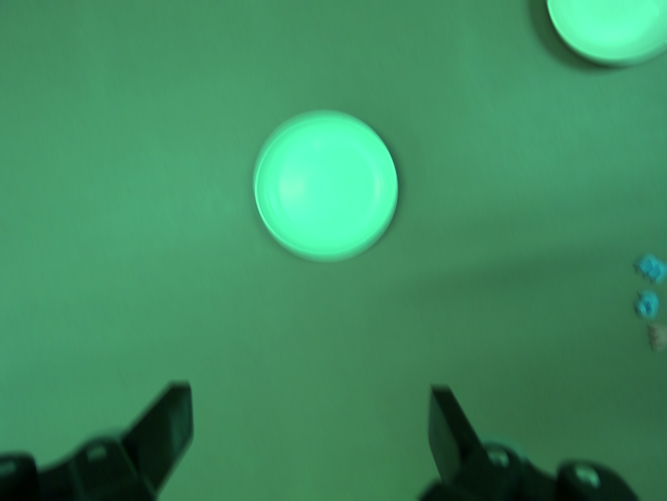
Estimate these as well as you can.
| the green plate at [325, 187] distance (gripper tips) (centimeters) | 44.9 |
